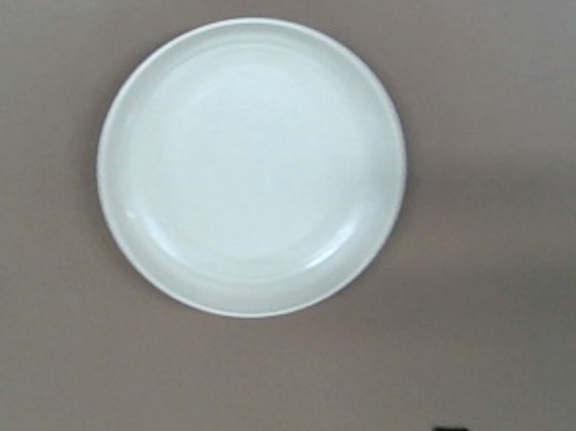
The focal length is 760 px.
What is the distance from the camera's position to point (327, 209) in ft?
1.717

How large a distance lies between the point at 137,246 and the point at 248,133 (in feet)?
0.349

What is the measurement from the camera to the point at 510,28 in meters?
0.504

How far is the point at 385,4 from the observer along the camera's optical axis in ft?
1.620

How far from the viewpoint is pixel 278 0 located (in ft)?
1.601

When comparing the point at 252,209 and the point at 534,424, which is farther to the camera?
the point at 534,424

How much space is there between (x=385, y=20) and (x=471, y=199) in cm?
13.9

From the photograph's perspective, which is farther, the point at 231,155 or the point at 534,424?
the point at 534,424

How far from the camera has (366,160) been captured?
0.512m

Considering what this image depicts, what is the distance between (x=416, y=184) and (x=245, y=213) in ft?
0.396

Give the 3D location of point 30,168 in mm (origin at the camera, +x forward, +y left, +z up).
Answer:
(505, 175, 32)

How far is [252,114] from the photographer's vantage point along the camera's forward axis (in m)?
0.502

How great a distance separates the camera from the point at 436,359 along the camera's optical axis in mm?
562

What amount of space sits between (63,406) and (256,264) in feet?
0.581

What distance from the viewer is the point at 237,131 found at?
0.505m

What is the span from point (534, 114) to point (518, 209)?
68 mm

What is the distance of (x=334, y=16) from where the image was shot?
49.3 centimetres

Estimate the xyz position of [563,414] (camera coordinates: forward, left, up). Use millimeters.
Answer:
(581, -206, -149)

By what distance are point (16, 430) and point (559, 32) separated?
475 millimetres

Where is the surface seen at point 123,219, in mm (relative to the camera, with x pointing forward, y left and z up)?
(501, 109, -2)

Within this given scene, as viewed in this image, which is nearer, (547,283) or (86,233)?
(86,233)
